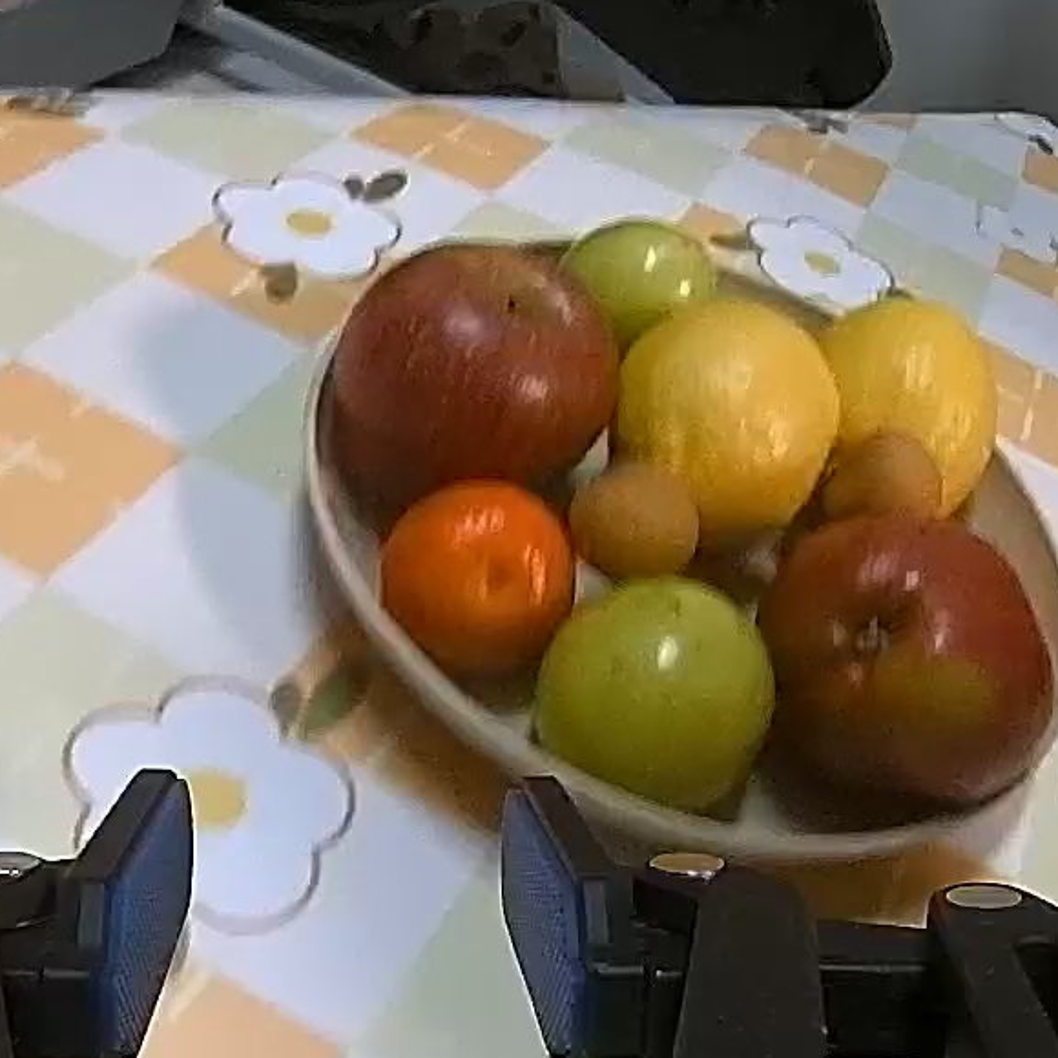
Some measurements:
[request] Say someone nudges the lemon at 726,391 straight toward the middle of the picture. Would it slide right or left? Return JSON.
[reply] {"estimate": "left"}
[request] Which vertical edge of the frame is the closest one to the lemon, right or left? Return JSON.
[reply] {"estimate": "right"}
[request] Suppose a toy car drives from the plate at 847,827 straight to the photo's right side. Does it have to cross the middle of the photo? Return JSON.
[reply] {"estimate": "no"}
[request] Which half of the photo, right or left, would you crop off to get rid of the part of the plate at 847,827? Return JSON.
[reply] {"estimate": "right"}
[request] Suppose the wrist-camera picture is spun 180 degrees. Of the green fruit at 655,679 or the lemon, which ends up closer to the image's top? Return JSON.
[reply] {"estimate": "the green fruit"}
